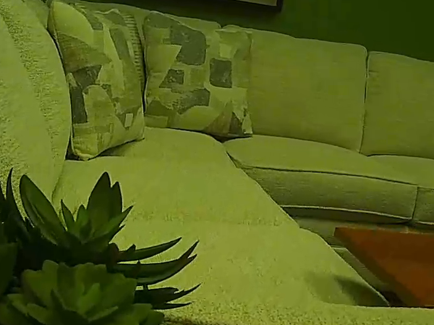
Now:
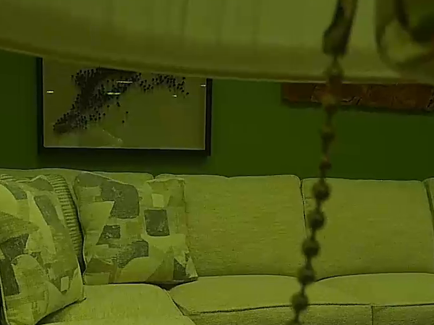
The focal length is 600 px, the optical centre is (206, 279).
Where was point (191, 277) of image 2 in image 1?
[246, 133]
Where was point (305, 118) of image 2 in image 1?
out of view
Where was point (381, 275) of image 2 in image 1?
[431, 160]
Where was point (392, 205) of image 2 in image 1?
out of view
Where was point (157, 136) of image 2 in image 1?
out of view
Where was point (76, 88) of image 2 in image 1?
out of view
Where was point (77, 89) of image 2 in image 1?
out of view
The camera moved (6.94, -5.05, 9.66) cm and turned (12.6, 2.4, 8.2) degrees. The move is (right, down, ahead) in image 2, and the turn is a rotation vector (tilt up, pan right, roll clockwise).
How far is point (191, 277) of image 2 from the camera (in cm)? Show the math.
Match in image 1: (246, 133)
Lens distortion: small
With the camera's turn undone = (246, 133) rotated by (-12.6, -2.4, -8.2) degrees = (209, 265)
Parallax in x = 209 − 191 = 18 px
Pixels from centre = 209 − 206 = 3 px
Depth = (focal length × move right − pixels from centre × move ahead) / parallax = (600 × 6.94 − 3 × 9.66) / 18 = (4164 − 28.98) / 18 = 4135.02 / 18 = 229.7 cm
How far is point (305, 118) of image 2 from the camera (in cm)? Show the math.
Match in image 1: out of view, so can't triangulate
Estimated depth ≈ 286.0 cm
